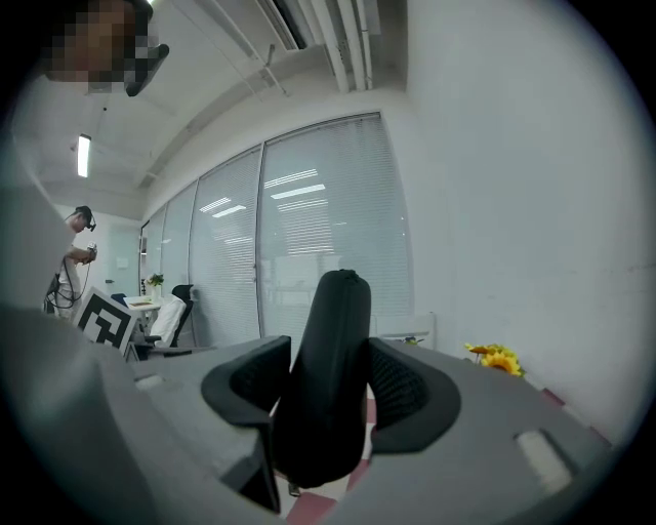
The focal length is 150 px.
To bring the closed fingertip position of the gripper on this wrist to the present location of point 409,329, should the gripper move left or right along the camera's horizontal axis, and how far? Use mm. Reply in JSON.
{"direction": "right", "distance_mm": 441}

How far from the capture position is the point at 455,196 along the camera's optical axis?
2.374 ft

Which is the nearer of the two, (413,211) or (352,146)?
(413,211)

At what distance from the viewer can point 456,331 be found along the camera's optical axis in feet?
2.300

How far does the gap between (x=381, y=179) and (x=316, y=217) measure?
1.612ft

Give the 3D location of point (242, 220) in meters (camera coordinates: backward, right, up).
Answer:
(-1.182, -0.734, 0.360)

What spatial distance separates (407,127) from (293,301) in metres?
1.478

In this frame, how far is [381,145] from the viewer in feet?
2.935

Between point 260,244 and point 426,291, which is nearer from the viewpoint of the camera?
point 426,291

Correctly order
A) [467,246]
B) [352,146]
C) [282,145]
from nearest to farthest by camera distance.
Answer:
[467,246], [352,146], [282,145]

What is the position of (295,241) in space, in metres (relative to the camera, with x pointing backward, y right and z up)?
(-1.037, -0.232, 0.151)

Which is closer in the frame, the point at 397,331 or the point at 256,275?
the point at 397,331

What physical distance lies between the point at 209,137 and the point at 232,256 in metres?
1.928

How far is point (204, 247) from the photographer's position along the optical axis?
132.7 centimetres

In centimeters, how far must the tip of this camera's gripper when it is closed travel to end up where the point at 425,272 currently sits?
86.9

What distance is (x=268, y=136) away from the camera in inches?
45.23

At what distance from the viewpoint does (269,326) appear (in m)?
1.080

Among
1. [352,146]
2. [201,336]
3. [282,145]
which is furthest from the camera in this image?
[201,336]

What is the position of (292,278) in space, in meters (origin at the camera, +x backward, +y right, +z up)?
(-1.034, -0.252, -0.100)

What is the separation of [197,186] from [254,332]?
1852 mm

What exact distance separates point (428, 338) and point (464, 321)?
23.6 cm

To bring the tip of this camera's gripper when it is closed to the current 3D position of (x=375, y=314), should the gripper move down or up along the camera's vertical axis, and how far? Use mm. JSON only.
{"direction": "down", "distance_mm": 245}

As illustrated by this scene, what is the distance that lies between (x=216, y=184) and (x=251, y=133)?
0.641 metres

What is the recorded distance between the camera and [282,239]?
106.7 cm

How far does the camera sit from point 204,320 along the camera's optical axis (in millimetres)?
1312

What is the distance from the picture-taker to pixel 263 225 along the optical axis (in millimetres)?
1120

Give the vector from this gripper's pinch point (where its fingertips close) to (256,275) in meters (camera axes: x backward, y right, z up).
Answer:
(-1.007, -0.547, -0.036)
